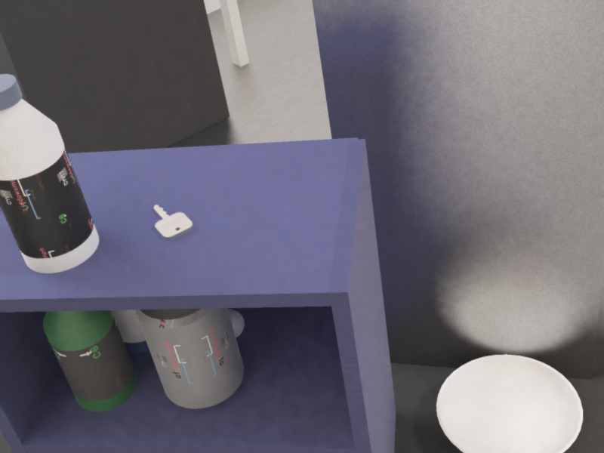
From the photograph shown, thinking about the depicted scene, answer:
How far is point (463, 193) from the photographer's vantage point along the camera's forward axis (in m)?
0.834

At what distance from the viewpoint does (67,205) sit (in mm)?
625

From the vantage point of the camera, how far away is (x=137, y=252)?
2.144ft

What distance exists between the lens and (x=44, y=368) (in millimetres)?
794

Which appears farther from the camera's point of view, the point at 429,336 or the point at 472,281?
the point at 429,336

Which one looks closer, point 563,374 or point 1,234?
point 1,234

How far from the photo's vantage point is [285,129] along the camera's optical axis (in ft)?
9.423

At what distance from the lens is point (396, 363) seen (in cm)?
101.6

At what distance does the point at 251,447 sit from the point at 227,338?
0.094 m

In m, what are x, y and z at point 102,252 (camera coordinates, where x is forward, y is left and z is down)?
(0.660, 0.157, 0.020)

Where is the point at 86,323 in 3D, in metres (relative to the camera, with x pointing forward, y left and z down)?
(0.712, 0.183, 0.082)

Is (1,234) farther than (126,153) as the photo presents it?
No

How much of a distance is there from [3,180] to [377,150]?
370mm

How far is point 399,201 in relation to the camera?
0.859m

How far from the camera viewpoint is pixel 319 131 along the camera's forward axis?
282.9 centimetres

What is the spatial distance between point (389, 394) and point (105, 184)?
369mm

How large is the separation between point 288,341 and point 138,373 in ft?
0.479
